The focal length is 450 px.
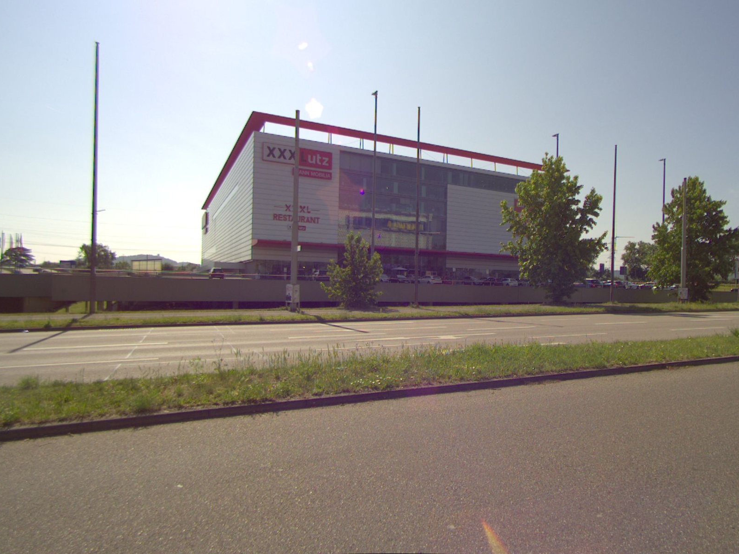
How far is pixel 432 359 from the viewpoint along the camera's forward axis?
7.05 m

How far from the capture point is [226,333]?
45.5 feet

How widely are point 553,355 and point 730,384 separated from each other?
7.69ft

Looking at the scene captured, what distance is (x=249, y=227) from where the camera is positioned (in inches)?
3138

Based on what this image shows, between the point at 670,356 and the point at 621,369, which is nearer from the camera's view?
the point at 621,369

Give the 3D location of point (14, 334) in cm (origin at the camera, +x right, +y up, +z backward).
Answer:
(-1032, -162, -1392)

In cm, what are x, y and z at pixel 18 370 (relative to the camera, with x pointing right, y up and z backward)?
(-557, -145, -760)

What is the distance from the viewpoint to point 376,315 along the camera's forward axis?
1988 centimetres

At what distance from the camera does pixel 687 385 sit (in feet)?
19.7

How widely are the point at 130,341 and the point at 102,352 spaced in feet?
5.89

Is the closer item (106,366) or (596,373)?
(596,373)

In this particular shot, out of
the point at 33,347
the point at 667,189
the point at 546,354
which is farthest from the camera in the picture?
the point at 667,189

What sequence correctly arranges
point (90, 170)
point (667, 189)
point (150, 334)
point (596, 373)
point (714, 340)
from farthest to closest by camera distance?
point (667, 189), point (90, 170), point (150, 334), point (714, 340), point (596, 373)

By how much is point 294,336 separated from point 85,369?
5.59 meters

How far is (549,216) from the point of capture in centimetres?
2987

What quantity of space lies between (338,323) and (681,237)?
32.3 metres

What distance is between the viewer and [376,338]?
11676 mm

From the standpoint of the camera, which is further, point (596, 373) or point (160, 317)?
point (160, 317)

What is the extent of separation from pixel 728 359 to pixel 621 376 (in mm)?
2933

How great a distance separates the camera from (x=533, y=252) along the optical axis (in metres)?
30.2

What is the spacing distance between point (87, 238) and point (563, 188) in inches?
1077

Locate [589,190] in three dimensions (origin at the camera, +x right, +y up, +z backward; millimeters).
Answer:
(15349, 5780, -30900)

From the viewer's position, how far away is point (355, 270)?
25.6 m
